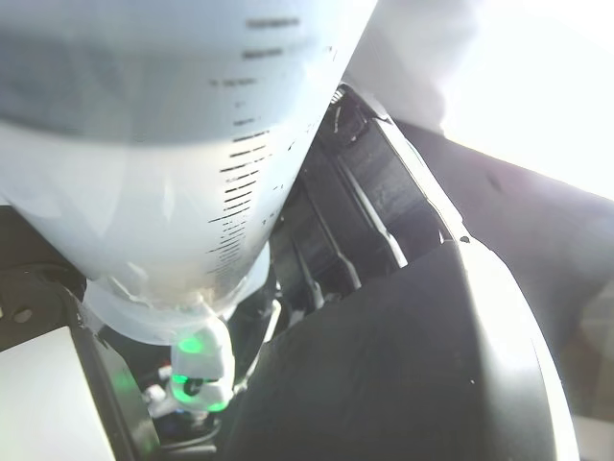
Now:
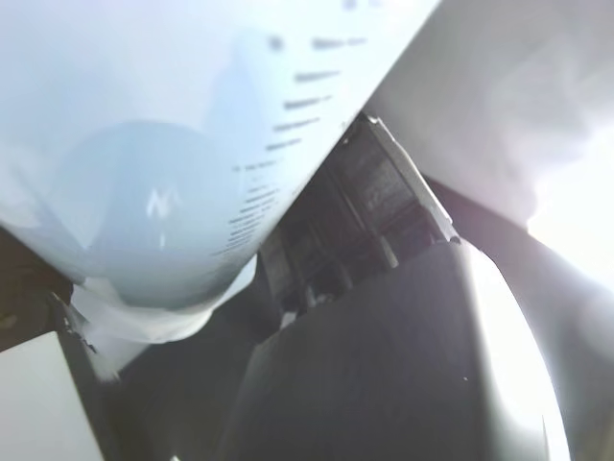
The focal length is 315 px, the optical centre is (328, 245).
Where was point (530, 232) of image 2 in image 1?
[447, 136]
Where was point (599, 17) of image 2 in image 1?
out of view
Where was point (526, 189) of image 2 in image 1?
[428, 88]
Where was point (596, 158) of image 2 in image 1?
[484, 33]
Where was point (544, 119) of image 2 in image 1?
[419, 0]
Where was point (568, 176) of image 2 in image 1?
[463, 61]
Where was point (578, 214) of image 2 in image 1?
[486, 103]
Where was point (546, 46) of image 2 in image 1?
out of view
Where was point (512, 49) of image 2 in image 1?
out of view
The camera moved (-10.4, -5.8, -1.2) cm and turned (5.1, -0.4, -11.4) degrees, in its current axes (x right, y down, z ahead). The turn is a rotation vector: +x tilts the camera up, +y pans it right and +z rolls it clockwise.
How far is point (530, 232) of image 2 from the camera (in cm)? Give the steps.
Same point in image 1: (447, 136)
Lens distortion: small
Corrected for the turn = (447, 136) rotated by (-5.1, 0.4, 11.4) degrees = (463, 191)
Parallax in x = 463 - 530 = -67 px
Pixels from centre = 463 - 328 = 135 px
Depth = (focal length * move right - pixels from centre * move ahead) / parallax = (315 * (-10.4) - 135 * (-1.2)) / (-67) = (-3276 - (-162)) / (-67) = -3114 / (-67) = 46.5 cm
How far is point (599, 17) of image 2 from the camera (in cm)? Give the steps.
Same point in image 1: out of view, so can't triangulate
Depth ≈ 27.6 cm
